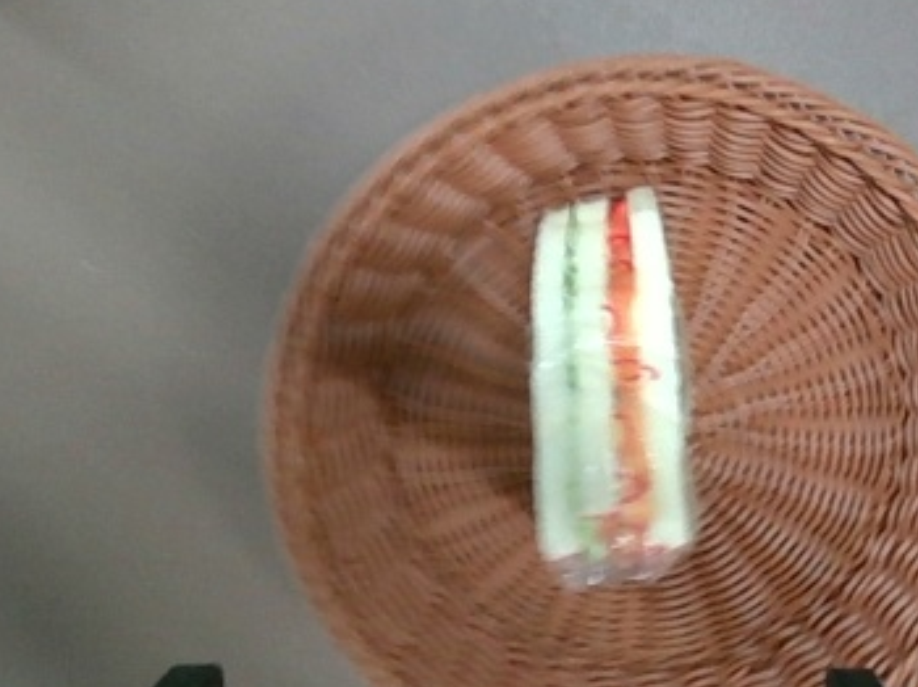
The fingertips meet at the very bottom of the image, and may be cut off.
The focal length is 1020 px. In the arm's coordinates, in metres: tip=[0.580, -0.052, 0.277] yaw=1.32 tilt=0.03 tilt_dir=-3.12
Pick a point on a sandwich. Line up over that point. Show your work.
Sandwich: at (612, 386)
Going straight down, the gripper lands at: (571, 443)
Error right in the image: about 0.013 m
Error up in the image: about 0.017 m
Image right, in the arm's axes = (cos(yaw), sin(yaw)) = (cos(1.32), sin(1.32)) = (0.248, 0.969)
Image up, in the arm's axes = (-sin(yaw), cos(yaw)) = (-0.969, 0.248)
Move = error right * image right + error up * image up = 0.013 * (0.248, 0.969) + 0.017 * (-0.969, 0.248) = (-0.013, 0.017) m
New position = tip + move = (0.580, -0.052) + (-0.013, 0.017) = (0.567, -0.035) m
Distance to move = sqrt((-0.013)^2 + 0.017^2) = 0.021 m
Already lined up (within 0.02 m)? 0.021 >= 0.02, so no
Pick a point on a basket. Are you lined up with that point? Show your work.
Basket: at (864, 397)
Going straight down, the gripper lands at: (571, 443)
Error right in the image: about 0.118 m
Error up in the image: about -0.002 m
Image right, in the arm's axes = (cos(yaw), sin(yaw)) = (cos(1.32), sin(1.32)) = (0.248, 0.969)
Image up, in the arm's axes = (-sin(yaw), cos(yaw)) = (-0.969, 0.248)
Move = error right * image right + error up * image up = 0.118 * (0.248, 0.969) + (-0.002) * (-0.969, 0.248) = (0.031, 0.114) m
New position = tip + move = (0.580, -0.052) + (0.031, 0.114) = (0.611, 0.062) m
Distance to move = sqrt(0.031^2 + 0.114^2) = 0.118 m
Lined up (within 0.02 m)? 0.118 >= 0.02, so no
